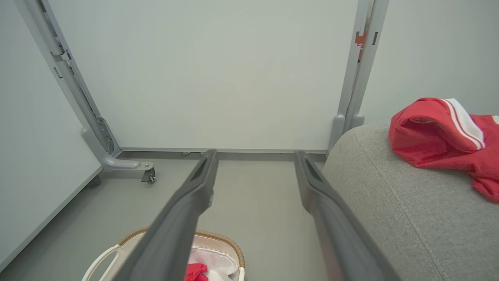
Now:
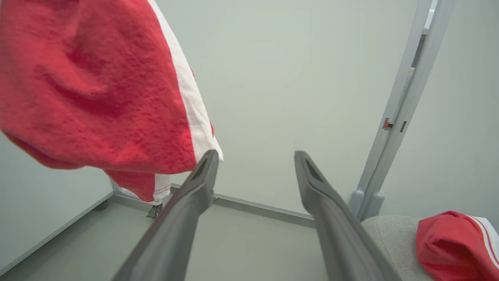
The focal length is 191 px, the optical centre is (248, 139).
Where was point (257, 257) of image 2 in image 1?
[253, 195]
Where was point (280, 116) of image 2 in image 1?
[249, 52]
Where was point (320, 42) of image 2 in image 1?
out of view
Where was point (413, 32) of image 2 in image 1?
out of view
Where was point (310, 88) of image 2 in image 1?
[274, 12]
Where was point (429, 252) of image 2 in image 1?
[399, 136]
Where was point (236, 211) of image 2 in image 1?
[227, 162]
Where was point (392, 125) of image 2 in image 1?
[364, 39]
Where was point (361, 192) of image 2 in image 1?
[342, 116]
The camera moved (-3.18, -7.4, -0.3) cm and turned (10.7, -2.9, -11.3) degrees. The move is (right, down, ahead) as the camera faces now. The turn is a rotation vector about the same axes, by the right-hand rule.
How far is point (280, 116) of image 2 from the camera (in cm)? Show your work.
Same point in image 1: (249, 52)
Lens distortion: small
With the camera's turn undone = (249, 52) rotated by (-10.7, 2.9, 11.3) degrees = (271, 94)
Parallax in y = 94 - 116 = -22 px
Pixels from centre = 94 - 139 = -45 px
Depth = (focal length * move down - pixels from centre * move ahead) / parallax = (191 * (-7.4) - (-45) * (-0.3)) / (-22) = (-1413.4 - 13.5) / (-22) = -1426.9 / (-22) = 64.9 cm
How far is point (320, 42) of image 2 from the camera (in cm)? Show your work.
Same point in image 1: out of view, so can't triangulate
Depth ~ 55.5 cm
